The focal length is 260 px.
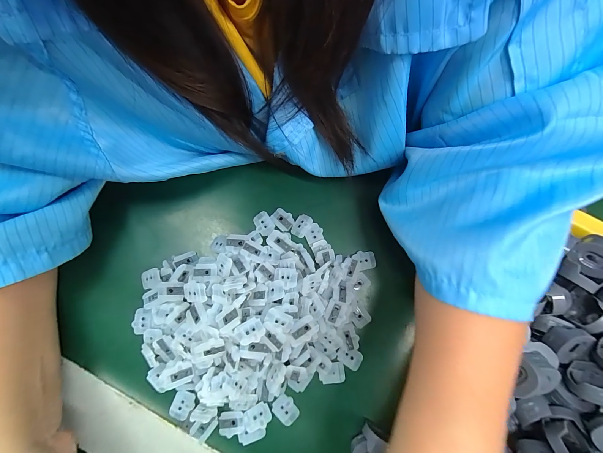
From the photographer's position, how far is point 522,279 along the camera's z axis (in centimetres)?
15.1

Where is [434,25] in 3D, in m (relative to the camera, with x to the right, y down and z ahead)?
(0.063, -0.094, 0.124)

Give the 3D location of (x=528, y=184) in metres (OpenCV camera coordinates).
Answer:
(0.137, -0.026, 0.160)

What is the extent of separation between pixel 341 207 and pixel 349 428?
0.658ft

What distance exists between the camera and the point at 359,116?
0.622 ft

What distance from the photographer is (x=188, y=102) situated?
17.4 centimetres

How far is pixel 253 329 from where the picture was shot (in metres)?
0.200

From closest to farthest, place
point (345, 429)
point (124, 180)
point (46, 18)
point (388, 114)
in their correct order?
point (46, 18) < point (388, 114) < point (124, 180) < point (345, 429)

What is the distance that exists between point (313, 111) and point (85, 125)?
17.1 centimetres

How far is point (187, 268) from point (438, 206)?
205 millimetres

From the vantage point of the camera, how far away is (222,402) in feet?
0.706

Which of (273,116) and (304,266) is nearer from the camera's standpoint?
(273,116)

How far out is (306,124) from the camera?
7.85 inches

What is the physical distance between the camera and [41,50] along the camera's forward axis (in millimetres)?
146

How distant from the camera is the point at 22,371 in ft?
0.589

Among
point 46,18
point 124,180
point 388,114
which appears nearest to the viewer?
point 46,18

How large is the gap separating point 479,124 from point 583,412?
20.7cm

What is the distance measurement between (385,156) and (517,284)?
11.7cm

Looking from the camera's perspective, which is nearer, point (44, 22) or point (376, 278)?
point (44, 22)

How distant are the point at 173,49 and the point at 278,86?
0.220ft

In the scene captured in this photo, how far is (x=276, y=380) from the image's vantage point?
0.680 feet

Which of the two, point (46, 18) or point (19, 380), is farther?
point (19, 380)

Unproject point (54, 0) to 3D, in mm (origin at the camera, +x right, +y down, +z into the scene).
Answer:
(-111, -102, 119)
